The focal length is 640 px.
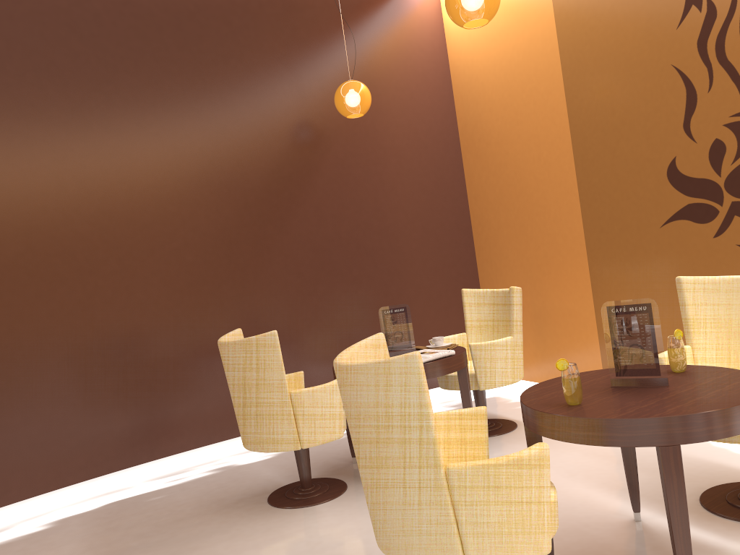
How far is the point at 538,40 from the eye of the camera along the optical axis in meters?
4.95

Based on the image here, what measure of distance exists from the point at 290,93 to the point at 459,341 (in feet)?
8.30

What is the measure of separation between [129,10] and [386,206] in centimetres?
259

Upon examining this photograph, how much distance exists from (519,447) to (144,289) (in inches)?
114

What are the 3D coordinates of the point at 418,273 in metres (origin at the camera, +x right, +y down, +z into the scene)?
(0.44, -0.04, 5.92)

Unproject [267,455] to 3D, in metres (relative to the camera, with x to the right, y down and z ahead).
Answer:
(-0.77, 1.33, 4.79)

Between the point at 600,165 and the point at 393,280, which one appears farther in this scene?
the point at 393,280

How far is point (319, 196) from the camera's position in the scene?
5540mm

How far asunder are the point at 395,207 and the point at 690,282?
3.06 meters

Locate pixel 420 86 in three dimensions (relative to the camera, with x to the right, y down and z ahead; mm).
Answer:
(479, -1796, 6021)

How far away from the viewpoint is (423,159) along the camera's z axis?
19.7 ft

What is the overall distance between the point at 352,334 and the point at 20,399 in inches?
102

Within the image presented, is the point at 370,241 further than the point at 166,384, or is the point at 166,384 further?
the point at 370,241

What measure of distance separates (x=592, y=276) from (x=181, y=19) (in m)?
3.74

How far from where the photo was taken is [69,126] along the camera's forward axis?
453 cm

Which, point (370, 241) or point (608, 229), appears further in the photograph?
point (370, 241)

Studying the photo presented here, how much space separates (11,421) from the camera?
4.15m

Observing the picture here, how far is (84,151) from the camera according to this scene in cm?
458

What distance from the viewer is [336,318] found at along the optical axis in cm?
555

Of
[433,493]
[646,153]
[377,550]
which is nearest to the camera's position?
[433,493]

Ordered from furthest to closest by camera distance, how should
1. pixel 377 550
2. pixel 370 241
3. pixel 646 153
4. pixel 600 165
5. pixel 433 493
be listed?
pixel 370 241 > pixel 600 165 > pixel 646 153 > pixel 377 550 > pixel 433 493

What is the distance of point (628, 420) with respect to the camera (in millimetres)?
2049

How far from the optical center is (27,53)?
4.40 meters
